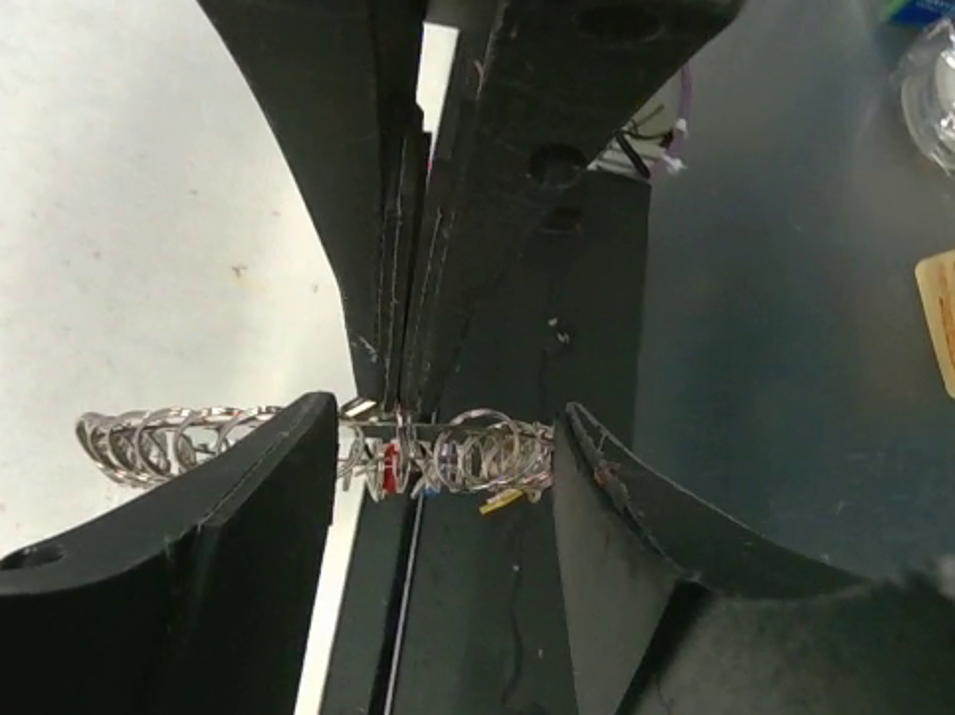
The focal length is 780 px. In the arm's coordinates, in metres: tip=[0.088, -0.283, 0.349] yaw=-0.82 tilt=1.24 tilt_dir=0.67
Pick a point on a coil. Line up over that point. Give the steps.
Coil: at (482, 450)
Going straight down, the gripper lands at: (417, 443)
Offset right in the picture ≈ 0.018 m
Offset up in the picture ≈ 0.001 m
Picture right, in the arm's axes = (cos(yaw), sin(yaw)) = (cos(-0.82), sin(-0.82)) = (0.682, -0.731)
Picture up, in the arm's axes = (-sin(yaw), cos(yaw)) = (0.731, 0.682)
Move = offset right × picture right + offset up × picture up = 0.018 × (0.682, -0.731) + 0.001 × (0.731, 0.682) = (0.013, -0.012) m
Goal = tip + move = (0.088, -0.283) + (0.013, -0.012) = (0.101, -0.295) m
Distance to move = √(0.013² + (-0.012)²) = 0.018 m
Lined up to begin with (within 0.02 m)? 0.018 < 0.02, so yes
